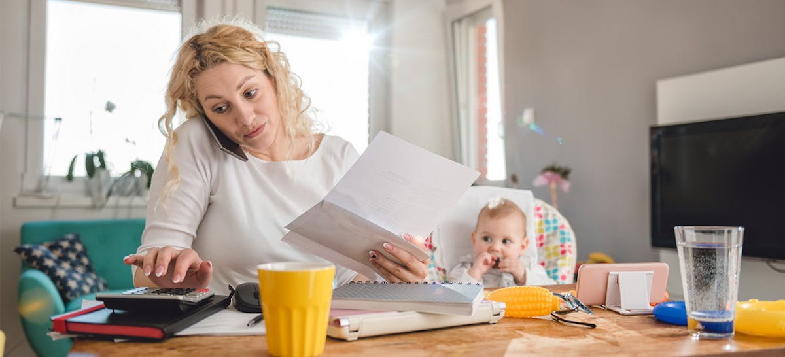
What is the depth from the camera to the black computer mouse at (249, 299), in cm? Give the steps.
Edge pixels: (247, 282), (247, 312)
Real size across the view: about 4.6 cm
Size in pixels = 312 - 282 = 30 px
Focal length: about 620 px
Depth = focal length * real size / size in pixels = 620 * 4.6 / 30 = 95.1 cm
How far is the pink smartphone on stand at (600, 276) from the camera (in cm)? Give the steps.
Edge pixels: (576, 284), (667, 283)
Real size across the view: about 15.7 cm
Size in pixels = sqrt((667 - 576)^2 + (284 - 283)^2) = 91 px
Depth = focal length * real size / size in pixels = 620 * 15.7 / 91 = 107.0 cm
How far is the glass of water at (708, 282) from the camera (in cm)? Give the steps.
Edge pixels: (708, 226), (708, 338)
Real size across the view: about 14.5 cm
Size in pixels = 338 - 226 = 112 px
Depth = focal length * real size / size in pixels = 620 * 14.5 / 112 = 80.3 cm
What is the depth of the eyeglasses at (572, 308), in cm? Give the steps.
Edge pixels: (550, 316), (596, 324)
Real size across the view: about 7.4 cm
Size in pixels = sqrt((596 - 550)^2 + (324 - 316)^2) = 47 px
Depth = focal length * real size / size in pixels = 620 * 7.4 / 47 = 97.6 cm
